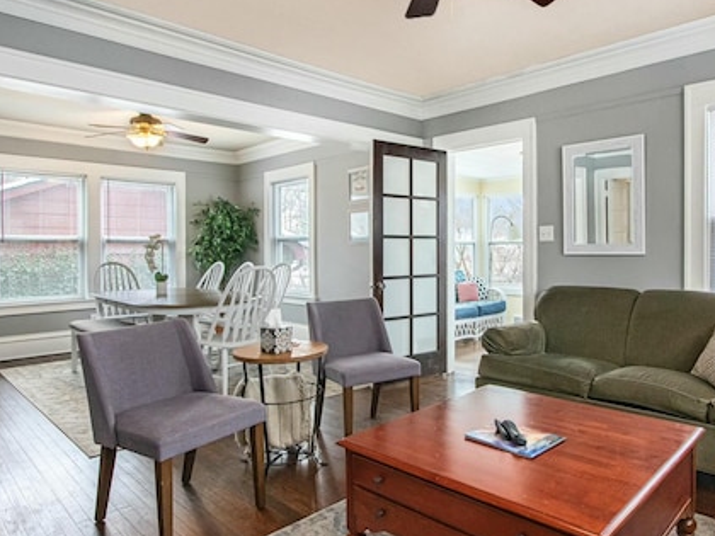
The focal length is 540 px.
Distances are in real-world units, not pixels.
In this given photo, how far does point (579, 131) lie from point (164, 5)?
9.60 ft

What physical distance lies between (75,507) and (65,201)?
4.77 metres

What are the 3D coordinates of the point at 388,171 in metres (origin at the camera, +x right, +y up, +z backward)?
(0.29, 0.86, -4.70)

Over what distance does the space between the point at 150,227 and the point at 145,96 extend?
3962mm

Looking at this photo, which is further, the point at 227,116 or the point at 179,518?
the point at 227,116

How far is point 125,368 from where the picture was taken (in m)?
2.53

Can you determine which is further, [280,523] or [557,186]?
[557,186]

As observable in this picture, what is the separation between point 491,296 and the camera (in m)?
7.62

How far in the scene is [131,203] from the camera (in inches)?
279

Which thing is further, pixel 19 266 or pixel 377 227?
pixel 19 266

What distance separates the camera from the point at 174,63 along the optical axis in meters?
3.67

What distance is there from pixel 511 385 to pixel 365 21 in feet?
8.05

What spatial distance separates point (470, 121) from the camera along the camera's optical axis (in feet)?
15.7

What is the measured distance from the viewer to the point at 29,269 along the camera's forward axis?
21.0 feet

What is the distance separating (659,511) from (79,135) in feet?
22.1

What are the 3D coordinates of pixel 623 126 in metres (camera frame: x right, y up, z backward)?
(1.92, 1.02, -3.64)

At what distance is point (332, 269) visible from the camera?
20.7ft

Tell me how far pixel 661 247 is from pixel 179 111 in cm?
338

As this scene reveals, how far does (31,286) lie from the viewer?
641cm

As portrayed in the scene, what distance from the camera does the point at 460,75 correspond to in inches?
169

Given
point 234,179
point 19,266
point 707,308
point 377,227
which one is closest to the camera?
point 707,308

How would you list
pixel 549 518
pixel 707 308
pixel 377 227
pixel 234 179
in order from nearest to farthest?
1. pixel 549 518
2. pixel 707 308
3. pixel 377 227
4. pixel 234 179

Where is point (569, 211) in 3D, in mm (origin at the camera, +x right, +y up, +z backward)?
(1654, 438, -4000)
